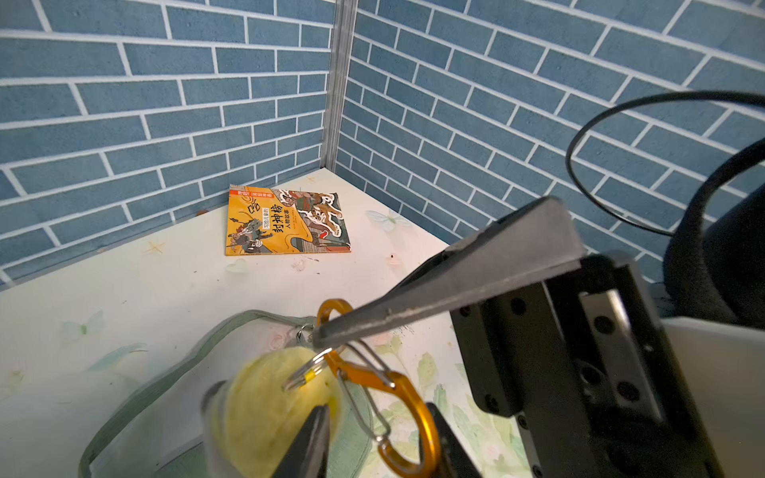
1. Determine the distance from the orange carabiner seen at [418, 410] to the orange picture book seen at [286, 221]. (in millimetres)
~510 millimetres
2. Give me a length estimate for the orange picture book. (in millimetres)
~225 millimetres
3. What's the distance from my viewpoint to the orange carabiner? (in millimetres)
~77 millimetres
